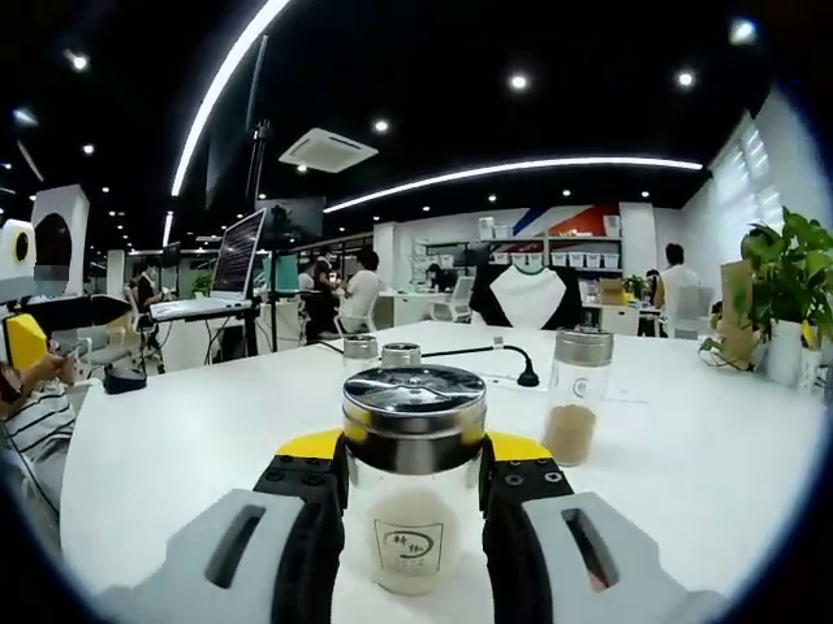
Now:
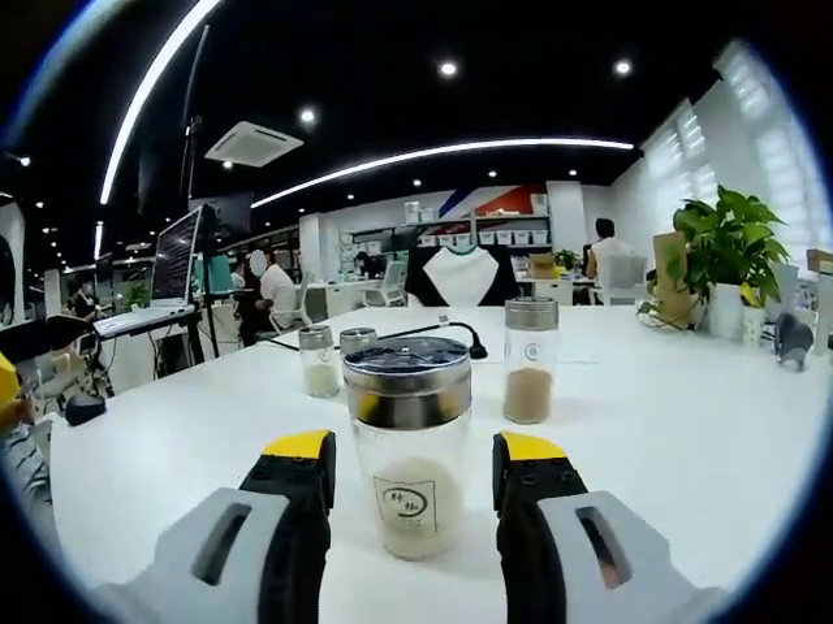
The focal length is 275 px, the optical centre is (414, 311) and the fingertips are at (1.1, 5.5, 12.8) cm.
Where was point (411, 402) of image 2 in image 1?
[417, 445]
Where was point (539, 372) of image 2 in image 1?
[584, 410]
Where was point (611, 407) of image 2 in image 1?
[654, 457]
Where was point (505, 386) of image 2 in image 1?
[547, 422]
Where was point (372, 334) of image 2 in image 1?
[416, 351]
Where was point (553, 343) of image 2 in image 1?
[603, 380]
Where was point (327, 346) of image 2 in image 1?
[371, 357]
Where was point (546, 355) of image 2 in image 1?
[593, 392]
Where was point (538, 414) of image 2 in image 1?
[577, 455]
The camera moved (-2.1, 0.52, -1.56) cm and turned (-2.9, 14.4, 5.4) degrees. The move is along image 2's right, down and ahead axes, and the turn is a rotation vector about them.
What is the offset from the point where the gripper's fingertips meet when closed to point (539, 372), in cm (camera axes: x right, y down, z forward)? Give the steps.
Match in image 1: (584, 410)
Lens distortion: too large to triangulate
Depth ≈ 23.7 cm
Right of the camera ≈ 11.8 cm
Down from the camera ≈ 5.8 cm
Offset = (right, down, depth) - fingertips = (11.8, 5.8, 23.7) - (1.1, 5.5, 12.8) = (10.7, 0.3, 10.9) cm
Between the fingers? no
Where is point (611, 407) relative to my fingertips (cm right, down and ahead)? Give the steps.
Match in image 1: (654, 457)
Lens distortion: too large to triangulate
Depth ≈ 23.5 cm
Right of the camera ≈ 21.9 cm
Down from the camera ≈ 10.8 cm
Offset = (right, down, depth) - fingertips = (21.9, 10.8, 23.5) - (1.1, 5.5, 12.8) = (20.8, 5.3, 10.7) cm
Between the fingers? no
